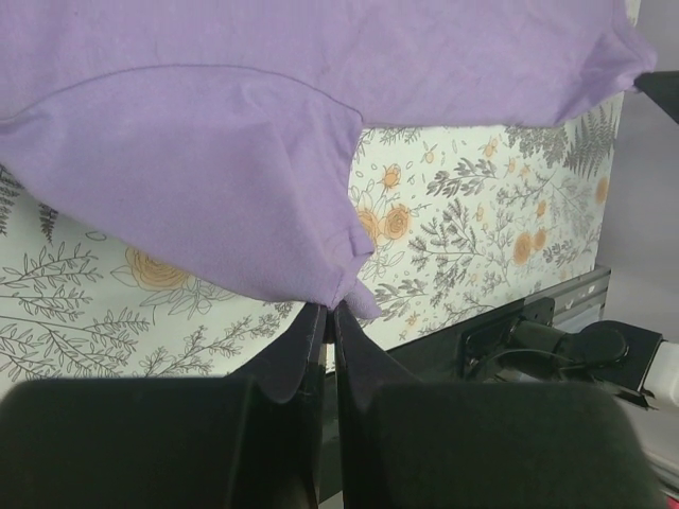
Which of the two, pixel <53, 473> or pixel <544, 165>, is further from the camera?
Pixel <544, 165>
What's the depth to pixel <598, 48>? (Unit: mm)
About 453 millimetres
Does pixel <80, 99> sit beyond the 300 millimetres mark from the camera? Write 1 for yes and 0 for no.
0
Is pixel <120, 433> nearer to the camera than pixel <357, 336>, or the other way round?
Pixel <120, 433>
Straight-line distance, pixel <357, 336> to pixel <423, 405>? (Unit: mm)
About 72 millimetres
